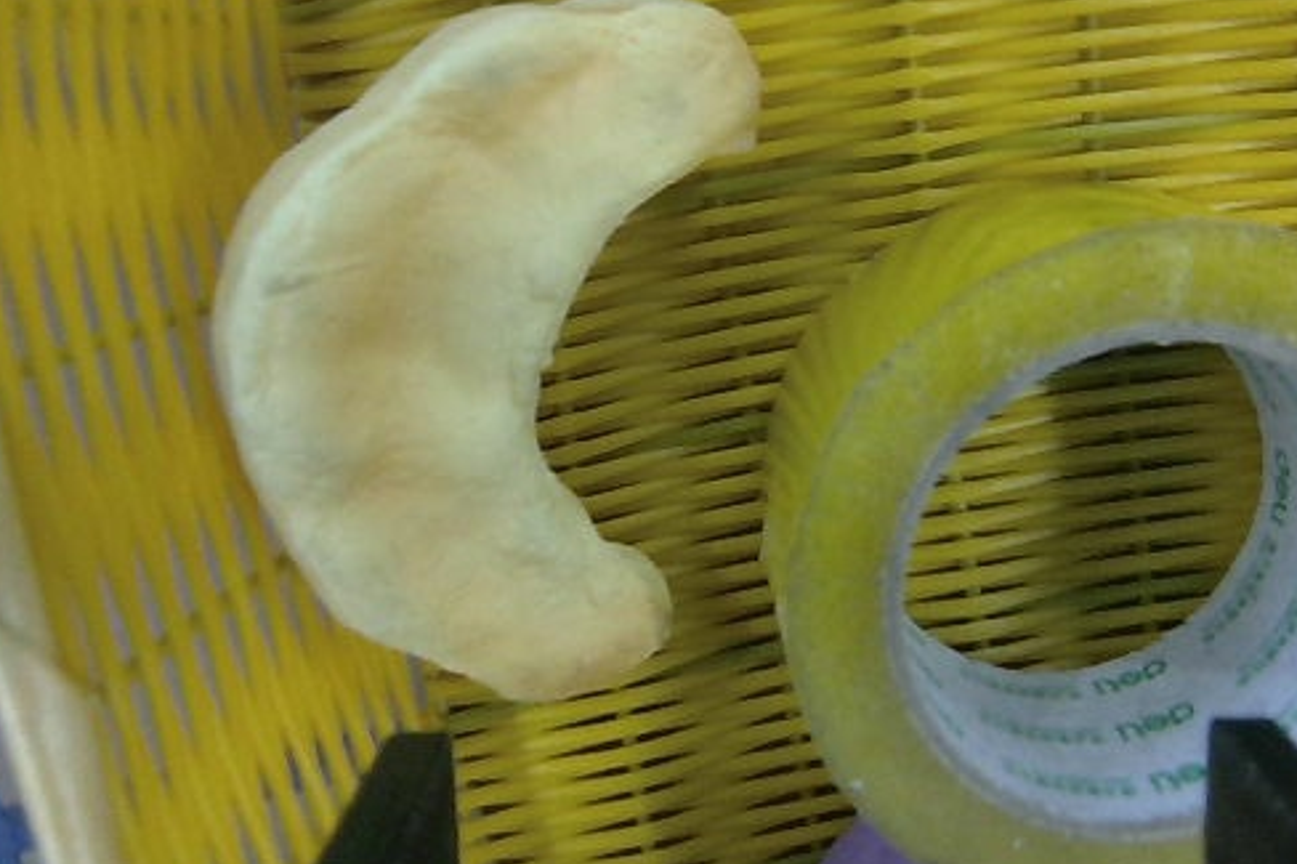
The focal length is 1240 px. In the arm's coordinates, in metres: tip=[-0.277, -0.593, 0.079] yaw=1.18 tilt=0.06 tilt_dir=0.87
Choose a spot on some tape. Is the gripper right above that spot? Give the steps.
Tape: pixel (1048, 790)
Where the gripper would land: (802, 676)
Offset right in the image ~ 0.040 m
Offset up in the image ~ -0.026 m
Image right, in the arm's axes = (cos(yaw), sin(yaw)) = (cos(1.18), sin(1.18)) = (0.381, 0.925)
Image up, in the arm's axes = (-sin(yaw), cos(yaw)) = (-0.925, 0.381)
Move = offset right * image right + offset up * image up = 0.040 * (0.381, 0.925) + (-0.026) * (-0.925, 0.381) = (0.039, 0.027) m
Goal = tip + move = (-0.277, -0.593) + (0.039, 0.027) = (-0.238, -0.566) m
Distance to move = sqrt(0.039**2 + 0.027**2) = 0.047 m
Lined up (within 0.02 m)? 0.047 >= 0.02, so no
